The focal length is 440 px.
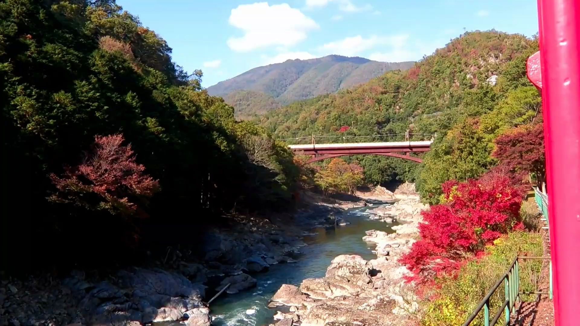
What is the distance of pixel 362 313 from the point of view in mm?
12531

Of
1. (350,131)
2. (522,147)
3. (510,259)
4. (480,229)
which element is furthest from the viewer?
(350,131)

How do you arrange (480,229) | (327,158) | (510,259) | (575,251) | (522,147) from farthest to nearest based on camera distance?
(327,158), (522,147), (480,229), (510,259), (575,251)

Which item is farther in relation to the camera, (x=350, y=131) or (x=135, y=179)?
(x=350, y=131)

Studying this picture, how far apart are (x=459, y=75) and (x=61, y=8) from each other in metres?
63.2

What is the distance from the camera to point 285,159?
3378 centimetres

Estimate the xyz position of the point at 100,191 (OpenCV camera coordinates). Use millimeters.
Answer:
(-5793, 862, 13578)

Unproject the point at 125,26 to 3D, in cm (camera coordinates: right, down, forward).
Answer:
(-1237, -1032, 3353)

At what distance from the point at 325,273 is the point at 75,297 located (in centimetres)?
964

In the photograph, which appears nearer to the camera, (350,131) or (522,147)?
(522,147)

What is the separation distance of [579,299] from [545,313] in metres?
6.73

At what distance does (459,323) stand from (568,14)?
680cm

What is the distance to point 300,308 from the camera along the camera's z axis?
14.2m

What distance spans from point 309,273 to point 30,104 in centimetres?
1233

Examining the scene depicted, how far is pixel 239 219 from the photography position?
26234 mm

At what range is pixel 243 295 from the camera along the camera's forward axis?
16.2 metres

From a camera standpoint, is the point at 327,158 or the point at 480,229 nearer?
the point at 480,229

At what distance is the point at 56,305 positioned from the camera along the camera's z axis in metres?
12.6

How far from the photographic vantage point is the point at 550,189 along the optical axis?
1.17 m

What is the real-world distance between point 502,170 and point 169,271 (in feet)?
45.1

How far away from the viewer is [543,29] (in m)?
1.19

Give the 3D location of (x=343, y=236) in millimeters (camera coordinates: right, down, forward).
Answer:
(3370, 4649, 28125)

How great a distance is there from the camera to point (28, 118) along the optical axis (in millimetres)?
13359
